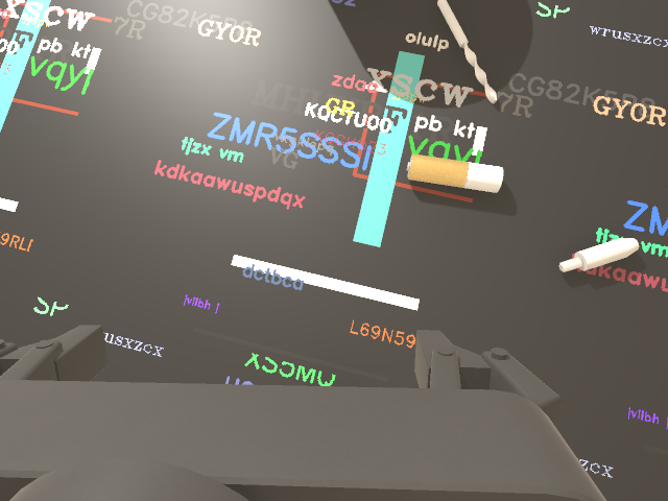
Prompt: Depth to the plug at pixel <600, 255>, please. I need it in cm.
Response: 22.7 centimetres

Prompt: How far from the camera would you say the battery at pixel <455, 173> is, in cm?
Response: 23.5 centimetres

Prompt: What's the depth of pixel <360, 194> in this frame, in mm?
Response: 250 millimetres

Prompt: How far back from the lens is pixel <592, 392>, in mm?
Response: 226 millimetres

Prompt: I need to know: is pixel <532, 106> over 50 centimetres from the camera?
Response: nope

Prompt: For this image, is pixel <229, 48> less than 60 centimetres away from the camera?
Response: yep

